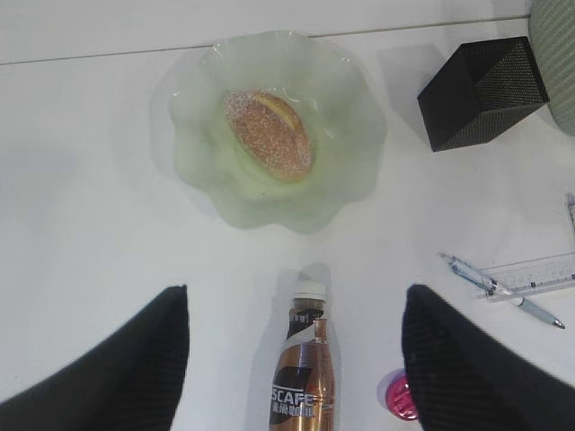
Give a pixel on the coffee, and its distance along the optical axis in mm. (x=304, y=377), 388 millimeters
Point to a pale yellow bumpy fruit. I can't tell, because I don't see any pale yellow bumpy fruit.
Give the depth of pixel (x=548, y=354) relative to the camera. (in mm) 471 millimeters
